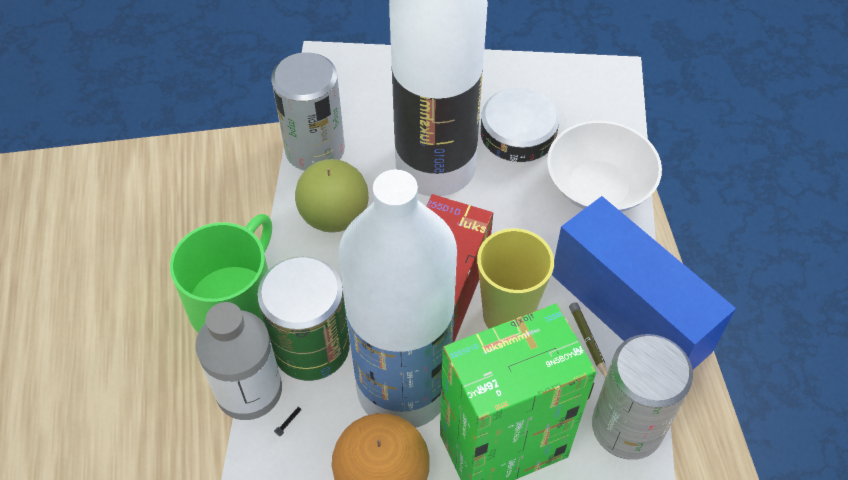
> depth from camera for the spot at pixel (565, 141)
Around 104.5cm.
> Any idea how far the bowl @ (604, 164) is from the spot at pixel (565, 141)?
Around 5.2cm.
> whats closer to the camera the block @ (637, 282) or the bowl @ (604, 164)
The block.
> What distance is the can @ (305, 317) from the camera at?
Around 83.1cm.
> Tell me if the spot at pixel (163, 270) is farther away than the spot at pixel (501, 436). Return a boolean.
True
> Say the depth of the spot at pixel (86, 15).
Around 246.1cm.
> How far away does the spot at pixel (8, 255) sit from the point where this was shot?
Around 99.8cm.
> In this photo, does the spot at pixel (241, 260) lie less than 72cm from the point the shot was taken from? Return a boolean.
False
